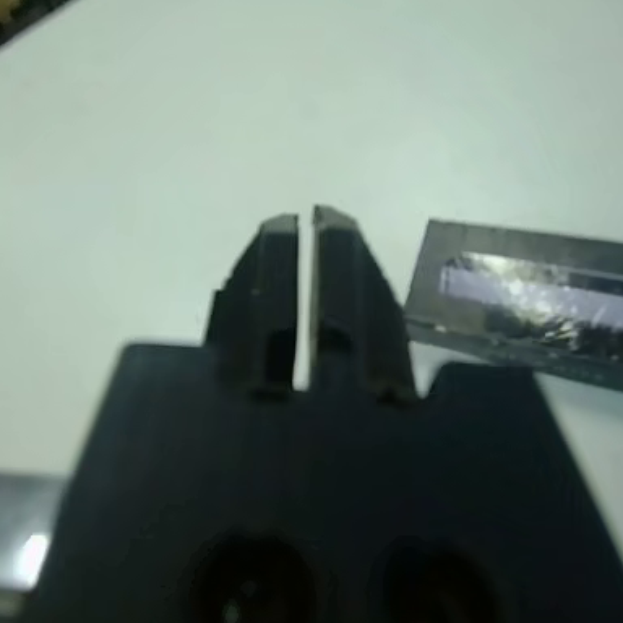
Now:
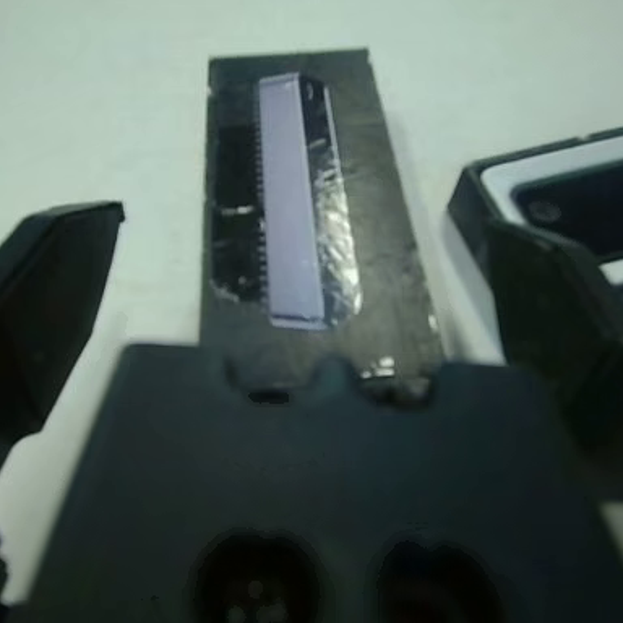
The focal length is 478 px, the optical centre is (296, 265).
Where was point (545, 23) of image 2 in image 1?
out of view
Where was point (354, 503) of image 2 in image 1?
on the gripper
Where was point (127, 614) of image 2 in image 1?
on the gripper
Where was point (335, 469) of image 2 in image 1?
on the gripper
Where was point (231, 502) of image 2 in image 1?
on the gripper
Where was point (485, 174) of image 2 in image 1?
out of view
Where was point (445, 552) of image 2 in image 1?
on the gripper
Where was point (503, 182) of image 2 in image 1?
out of view
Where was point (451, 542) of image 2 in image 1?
on the gripper
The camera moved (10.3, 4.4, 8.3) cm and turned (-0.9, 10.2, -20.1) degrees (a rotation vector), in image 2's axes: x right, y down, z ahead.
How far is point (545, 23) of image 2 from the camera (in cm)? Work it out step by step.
In image 1: out of view, so can't triangulate
Depth by eye ≈ 20.5 cm
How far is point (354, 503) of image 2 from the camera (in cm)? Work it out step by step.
In image 1: it moves with the camera, so can't triangulate
Depth by eye ≈ 4.4 cm
